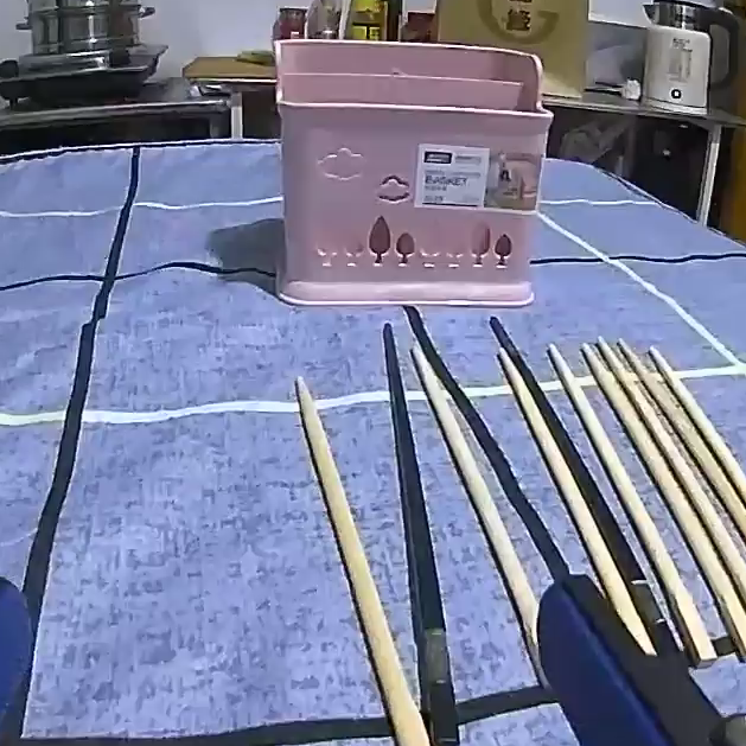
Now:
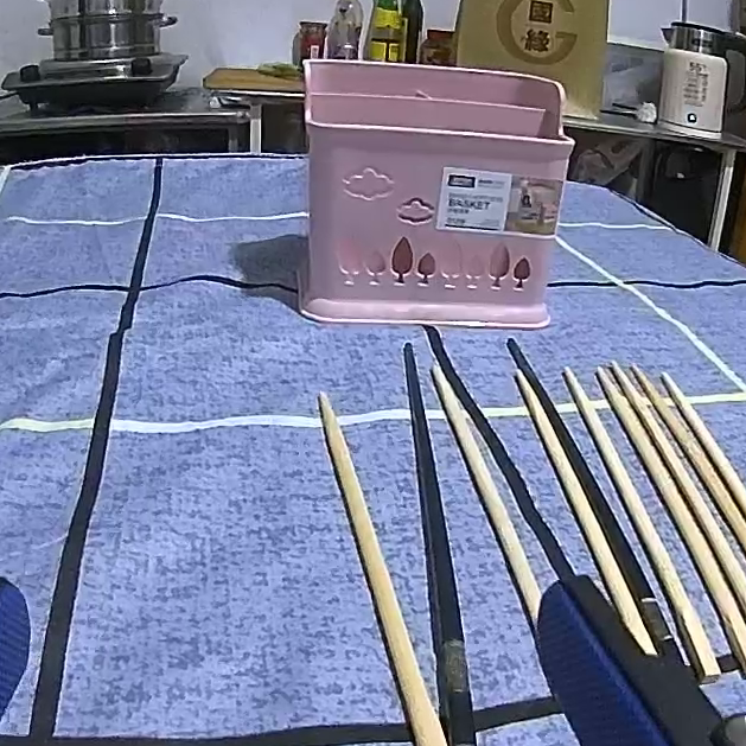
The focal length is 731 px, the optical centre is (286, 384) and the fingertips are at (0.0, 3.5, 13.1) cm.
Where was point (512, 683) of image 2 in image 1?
[498, 673]
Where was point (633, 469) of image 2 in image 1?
[622, 447]
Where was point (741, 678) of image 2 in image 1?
[738, 662]
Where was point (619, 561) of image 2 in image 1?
[609, 543]
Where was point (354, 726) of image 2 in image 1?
[331, 721]
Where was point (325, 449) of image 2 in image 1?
[302, 434]
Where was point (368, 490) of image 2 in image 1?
[346, 475]
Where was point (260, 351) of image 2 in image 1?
[236, 337]
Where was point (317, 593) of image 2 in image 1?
[293, 583]
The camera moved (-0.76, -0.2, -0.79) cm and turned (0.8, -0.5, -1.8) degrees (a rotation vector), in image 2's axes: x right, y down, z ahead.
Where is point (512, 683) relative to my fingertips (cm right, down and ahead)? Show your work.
In image 1: (498, 673)
Lens distortion: too large to triangulate
Depth by eye ≈ 18.8 cm
Right of the camera ≈ 6.4 cm
Down from the camera ≈ 8.5 cm
Offset = (right, down, depth) − fingertips = (6.4, 8.5, 18.8) − (0.0, 3.5, 13.1) = (6.4, 5.0, 5.7) cm
Is that point where the fingertips would close? no
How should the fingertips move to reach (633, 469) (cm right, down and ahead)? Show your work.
In image 1: (622, 447)
Lens distortion: too large to triangulate
Depth by eye ≈ 28.2 cm
Right of the camera ≈ 14.7 cm
Down from the camera ≈ 3.6 cm
Offset = (right, down, depth) − fingertips = (14.7, 3.6, 28.2) − (0.0, 3.5, 13.1) = (14.7, 0.1, 15.1) cm
Is that point where the fingertips would close? no
